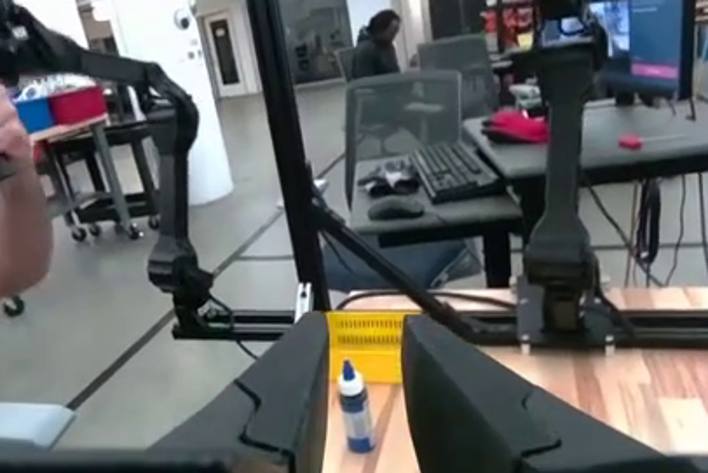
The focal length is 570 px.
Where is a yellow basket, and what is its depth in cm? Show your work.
Location: (365, 332)
Opposite edges: (370, 313), (370, 381)
Size in the image = 381 - 313 = 68 px
Real size ≈ 9.8 cm
Distance = focal length * real size / size in the image = 570 * 9.8 / 68 = 82.1 cm
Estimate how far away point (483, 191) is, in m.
1.24
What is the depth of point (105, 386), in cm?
250.9
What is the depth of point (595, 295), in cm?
80.7
